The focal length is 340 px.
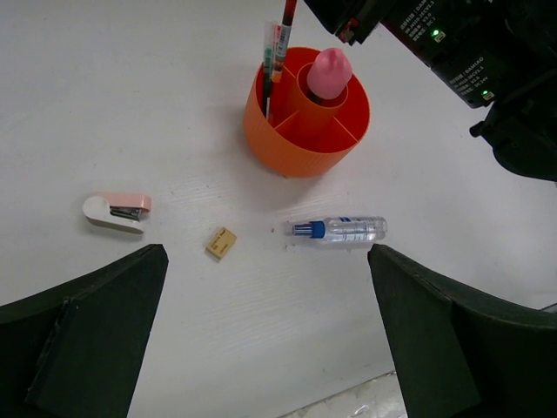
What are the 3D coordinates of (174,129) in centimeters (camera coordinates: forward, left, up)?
(43.3, 13.6, 10.8)

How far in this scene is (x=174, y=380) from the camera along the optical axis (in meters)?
0.349

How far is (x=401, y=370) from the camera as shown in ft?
0.374

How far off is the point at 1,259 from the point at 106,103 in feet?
0.687

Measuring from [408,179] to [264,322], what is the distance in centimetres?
30.8

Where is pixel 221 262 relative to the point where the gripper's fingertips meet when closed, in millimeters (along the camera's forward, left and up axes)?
(251, 64, -41)

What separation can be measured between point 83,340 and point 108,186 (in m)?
0.339

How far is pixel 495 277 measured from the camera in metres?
0.515

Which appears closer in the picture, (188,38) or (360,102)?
(360,102)

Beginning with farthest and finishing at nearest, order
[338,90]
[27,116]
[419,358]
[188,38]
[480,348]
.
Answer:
[188,38], [27,116], [338,90], [419,358], [480,348]

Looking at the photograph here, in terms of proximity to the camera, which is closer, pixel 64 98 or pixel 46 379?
pixel 46 379

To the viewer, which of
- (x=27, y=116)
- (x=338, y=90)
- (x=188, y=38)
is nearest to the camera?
(x=338, y=90)

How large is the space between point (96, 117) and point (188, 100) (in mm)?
115

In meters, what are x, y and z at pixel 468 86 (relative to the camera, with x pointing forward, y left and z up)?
(0.259, -0.144, 0.098)

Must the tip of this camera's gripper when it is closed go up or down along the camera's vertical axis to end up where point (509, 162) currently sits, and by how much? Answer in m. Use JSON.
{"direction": "up", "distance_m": 0.057}

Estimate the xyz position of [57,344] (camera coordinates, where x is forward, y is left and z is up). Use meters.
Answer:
(0.078, 0.052, -0.030)

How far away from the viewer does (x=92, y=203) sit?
0.353 meters

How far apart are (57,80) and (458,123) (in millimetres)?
612

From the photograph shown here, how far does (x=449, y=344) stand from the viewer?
0.081 m

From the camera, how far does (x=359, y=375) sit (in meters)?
0.407

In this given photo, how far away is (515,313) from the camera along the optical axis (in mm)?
73

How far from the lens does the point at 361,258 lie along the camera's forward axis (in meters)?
0.457

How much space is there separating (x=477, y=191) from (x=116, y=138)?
1.794 feet

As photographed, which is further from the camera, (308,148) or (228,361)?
(308,148)

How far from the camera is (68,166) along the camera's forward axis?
1.251 feet

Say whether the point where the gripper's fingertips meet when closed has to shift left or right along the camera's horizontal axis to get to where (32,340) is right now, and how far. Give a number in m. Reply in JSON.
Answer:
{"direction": "left", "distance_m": 0.046}

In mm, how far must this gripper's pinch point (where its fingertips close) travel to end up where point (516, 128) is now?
220
